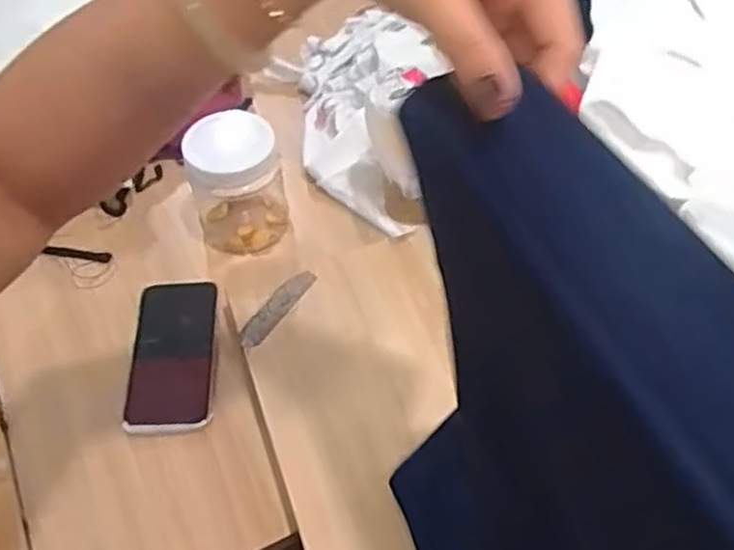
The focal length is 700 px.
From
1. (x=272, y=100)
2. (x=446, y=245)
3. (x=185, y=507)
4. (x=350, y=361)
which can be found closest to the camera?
(x=446, y=245)

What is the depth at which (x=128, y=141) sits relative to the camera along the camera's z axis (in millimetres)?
357

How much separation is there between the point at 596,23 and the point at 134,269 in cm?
56.5

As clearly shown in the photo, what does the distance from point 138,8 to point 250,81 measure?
0.621 metres

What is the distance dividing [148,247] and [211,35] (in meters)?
0.484

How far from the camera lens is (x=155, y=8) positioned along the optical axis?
0.318m

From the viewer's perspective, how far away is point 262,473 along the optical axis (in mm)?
604

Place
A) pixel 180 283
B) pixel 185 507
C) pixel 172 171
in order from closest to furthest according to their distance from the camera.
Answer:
pixel 185 507 < pixel 180 283 < pixel 172 171

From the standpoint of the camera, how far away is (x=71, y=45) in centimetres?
33.8

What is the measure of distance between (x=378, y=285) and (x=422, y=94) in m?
0.406

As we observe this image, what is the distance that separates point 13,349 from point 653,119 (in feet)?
2.214

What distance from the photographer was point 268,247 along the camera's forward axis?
766mm

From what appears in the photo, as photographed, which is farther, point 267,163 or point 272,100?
point 272,100

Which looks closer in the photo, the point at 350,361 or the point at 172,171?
the point at 350,361

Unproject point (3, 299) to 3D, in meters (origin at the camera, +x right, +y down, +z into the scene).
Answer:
(-0.366, 0.025, 0.708)

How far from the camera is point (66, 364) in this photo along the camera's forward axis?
66.0 cm

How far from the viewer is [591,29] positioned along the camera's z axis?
0.770 metres

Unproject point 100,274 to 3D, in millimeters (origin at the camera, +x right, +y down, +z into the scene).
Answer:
(-280, -1, 741)

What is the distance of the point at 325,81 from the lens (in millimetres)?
921

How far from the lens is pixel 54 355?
0.666 m

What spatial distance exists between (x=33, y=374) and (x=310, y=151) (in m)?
0.379

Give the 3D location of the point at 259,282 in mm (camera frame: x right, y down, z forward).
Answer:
(-112, 8, 734)
